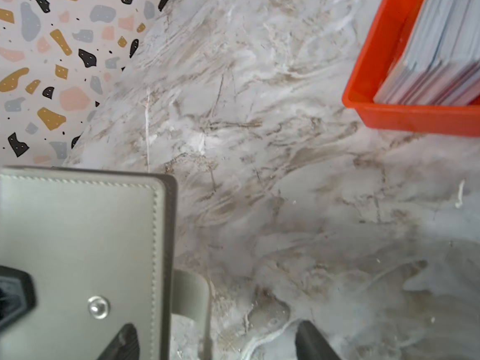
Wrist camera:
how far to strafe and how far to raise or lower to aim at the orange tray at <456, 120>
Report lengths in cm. 15.5 cm to the right; 3.8 cm up
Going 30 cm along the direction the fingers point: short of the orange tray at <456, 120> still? no
